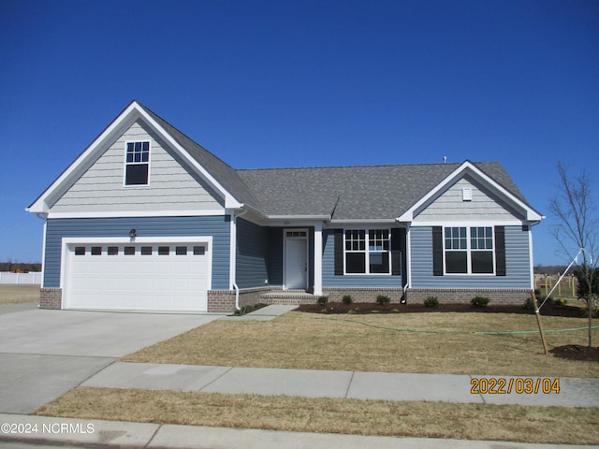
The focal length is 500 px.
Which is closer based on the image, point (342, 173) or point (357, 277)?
point (357, 277)

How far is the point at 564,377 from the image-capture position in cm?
809

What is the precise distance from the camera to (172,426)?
6219 millimetres

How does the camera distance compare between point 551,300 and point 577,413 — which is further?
point 551,300

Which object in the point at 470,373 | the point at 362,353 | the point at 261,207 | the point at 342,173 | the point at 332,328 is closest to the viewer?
the point at 470,373

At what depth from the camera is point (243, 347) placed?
10.8 metres

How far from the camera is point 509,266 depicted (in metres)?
18.7

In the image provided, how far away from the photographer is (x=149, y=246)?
1772 centimetres

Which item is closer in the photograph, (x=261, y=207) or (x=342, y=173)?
(x=261, y=207)

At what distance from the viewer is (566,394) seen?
7.24 meters

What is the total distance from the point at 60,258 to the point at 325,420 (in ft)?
49.0

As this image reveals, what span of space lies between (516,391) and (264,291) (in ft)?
45.0

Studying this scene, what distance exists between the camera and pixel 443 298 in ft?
61.7

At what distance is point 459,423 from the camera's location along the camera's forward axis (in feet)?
20.1

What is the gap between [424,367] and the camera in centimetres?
893

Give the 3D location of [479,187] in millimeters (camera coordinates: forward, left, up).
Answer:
(19016, -6841, 1404)

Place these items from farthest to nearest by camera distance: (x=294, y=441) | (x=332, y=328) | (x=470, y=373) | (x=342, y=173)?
(x=342, y=173) > (x=332, y=328) > (x=470, y=373) > (x=294, y=441)

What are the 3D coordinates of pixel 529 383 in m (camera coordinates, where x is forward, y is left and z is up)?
(7.74, -3.55, -2.45)

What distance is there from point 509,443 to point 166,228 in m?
14.0

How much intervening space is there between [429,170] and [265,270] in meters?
9.46

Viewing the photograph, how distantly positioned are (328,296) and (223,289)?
4.36 metres

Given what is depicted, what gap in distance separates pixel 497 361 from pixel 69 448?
23.5 ft

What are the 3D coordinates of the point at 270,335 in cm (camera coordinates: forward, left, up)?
(1215, 72, -269)
